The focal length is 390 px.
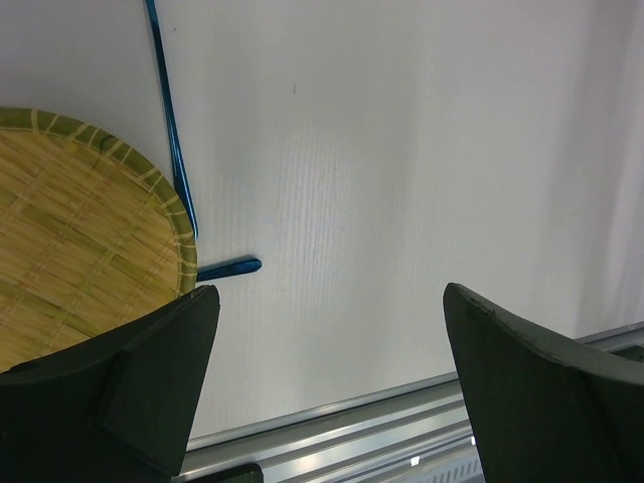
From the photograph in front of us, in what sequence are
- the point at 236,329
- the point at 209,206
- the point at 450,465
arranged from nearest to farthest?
the point at 209,206, the point at 236,329, the point at 450,465

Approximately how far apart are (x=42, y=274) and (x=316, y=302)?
192mm

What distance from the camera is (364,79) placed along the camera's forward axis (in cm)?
30.5

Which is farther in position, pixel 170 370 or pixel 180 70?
pixel 180 70

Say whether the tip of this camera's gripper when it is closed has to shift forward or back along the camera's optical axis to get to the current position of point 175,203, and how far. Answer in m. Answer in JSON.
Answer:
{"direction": "forward", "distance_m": 0.102}

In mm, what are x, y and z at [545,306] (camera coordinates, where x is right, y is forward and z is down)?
(267, 477, 79)

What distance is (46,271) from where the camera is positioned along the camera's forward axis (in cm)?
23.6

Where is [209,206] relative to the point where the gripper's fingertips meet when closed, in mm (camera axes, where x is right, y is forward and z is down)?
(-83, 127, -44)

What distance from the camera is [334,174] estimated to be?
1.023ft

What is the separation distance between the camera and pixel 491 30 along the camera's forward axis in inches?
13.59

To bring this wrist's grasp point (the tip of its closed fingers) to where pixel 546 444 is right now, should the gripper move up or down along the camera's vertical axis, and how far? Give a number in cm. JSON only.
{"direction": "down", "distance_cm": 2.1}

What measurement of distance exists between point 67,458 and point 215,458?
0.297m

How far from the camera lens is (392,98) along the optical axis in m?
0.319

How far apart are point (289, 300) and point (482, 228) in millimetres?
209

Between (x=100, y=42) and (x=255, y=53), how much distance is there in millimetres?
93

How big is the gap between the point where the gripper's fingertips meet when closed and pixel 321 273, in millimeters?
179

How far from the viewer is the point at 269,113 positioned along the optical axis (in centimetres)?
27.9

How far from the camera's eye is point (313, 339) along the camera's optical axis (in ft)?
1.116

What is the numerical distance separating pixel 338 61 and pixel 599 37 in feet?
1.030

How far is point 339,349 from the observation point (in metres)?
0.355

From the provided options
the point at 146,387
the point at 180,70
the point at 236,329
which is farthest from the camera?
the point at 236,329

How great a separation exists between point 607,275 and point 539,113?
0.270 meters

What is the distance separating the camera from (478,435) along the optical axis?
114mm

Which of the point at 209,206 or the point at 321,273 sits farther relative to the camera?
the point at 321,273

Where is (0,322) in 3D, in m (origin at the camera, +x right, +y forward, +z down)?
(-0.195, 0.232, 0.048)

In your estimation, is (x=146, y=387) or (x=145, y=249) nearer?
(x=146, y=387)

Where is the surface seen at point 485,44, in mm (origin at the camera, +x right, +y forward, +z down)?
(141, 346, -175)
